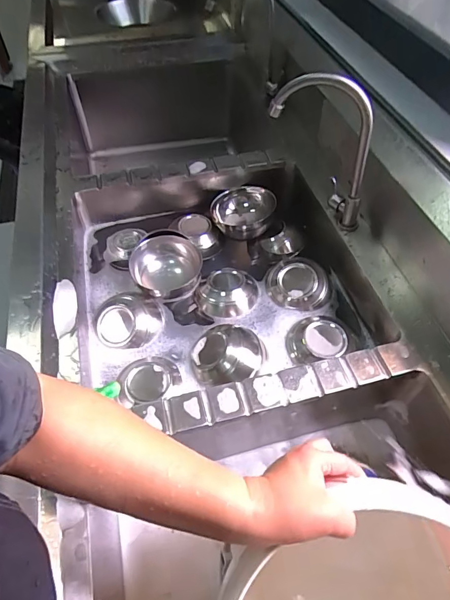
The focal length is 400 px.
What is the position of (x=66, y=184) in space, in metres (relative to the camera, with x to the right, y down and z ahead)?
(-0.353, -0.258, 0.894)

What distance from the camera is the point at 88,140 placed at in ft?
4.54

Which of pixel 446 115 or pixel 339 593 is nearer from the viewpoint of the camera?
pixel 339 593

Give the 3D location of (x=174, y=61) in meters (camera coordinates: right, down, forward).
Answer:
(-0.164, -0.773, 1.295)

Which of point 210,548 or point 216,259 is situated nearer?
point 210,548

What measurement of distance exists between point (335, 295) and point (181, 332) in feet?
1.08

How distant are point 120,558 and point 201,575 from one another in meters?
0.13

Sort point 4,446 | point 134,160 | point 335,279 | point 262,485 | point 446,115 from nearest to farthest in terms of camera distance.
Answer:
point 4,446 → point 262,485 → point 446,115 → point 335,279 → point 134,160

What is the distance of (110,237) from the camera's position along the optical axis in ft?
3.02

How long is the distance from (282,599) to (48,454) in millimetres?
431

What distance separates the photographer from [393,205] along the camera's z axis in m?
0.73

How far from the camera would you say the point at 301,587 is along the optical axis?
549mm

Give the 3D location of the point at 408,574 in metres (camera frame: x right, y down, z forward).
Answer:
(0.237, 0.355, 0.522)

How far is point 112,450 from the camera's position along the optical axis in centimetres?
30.4

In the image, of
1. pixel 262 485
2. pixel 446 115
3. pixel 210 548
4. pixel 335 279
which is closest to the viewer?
pixel 262 485

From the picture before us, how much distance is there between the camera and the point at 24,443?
0.978ft

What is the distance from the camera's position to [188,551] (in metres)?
0.64

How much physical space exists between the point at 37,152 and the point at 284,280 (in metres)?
0.61

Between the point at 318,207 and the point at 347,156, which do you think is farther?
the point at 318,207

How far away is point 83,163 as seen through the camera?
1426 mm

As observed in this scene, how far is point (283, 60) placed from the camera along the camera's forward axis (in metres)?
1.01

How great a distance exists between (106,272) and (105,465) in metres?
0.62

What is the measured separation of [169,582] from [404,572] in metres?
0.34
